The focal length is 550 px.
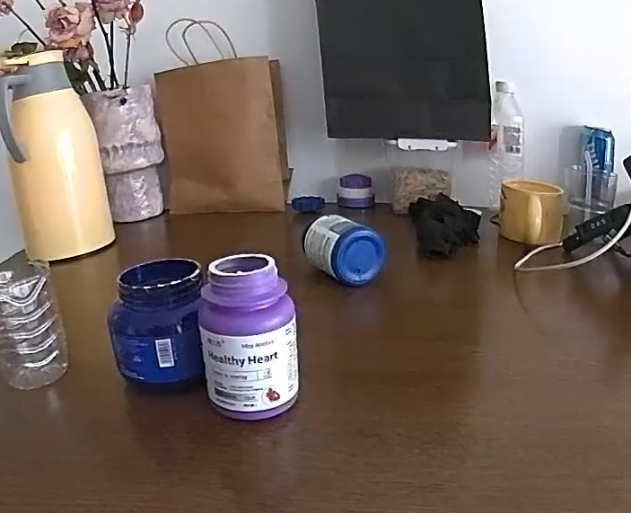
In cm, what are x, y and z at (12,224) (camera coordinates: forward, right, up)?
(104.3, -62.6, 9.6)

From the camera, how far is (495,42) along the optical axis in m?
0.862

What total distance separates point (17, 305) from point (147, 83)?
668mm

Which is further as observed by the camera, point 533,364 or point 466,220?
point 466,220

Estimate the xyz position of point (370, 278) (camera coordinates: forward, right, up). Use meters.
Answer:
(0.576, 0.057, -0.022)

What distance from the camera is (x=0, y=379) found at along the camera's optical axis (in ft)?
1.349

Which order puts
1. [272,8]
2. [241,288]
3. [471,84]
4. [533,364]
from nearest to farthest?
1. [241,288]
2. [533,364]
3. [471,84]
4. [272,8]

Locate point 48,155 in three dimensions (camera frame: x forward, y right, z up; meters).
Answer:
(0.688, -0.351, 0.153)

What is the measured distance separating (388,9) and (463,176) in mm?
292

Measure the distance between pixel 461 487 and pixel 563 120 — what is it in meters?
0.790

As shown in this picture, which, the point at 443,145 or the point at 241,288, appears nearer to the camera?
the point at 241,288

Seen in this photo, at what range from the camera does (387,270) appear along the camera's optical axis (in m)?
0.622

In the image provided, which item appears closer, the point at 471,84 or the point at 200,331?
the point at 200,331

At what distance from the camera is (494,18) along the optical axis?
849mm

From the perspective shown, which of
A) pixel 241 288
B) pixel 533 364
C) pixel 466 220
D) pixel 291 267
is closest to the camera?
pixel 241 288

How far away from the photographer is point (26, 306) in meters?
0.375

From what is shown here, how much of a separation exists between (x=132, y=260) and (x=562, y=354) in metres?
0.531

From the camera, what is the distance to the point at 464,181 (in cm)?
89.2

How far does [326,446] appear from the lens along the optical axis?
0.325 meters

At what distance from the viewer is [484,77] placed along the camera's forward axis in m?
0.780

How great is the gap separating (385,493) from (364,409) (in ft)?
0.273

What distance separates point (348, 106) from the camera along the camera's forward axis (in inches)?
32.59

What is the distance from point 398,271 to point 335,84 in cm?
34.9
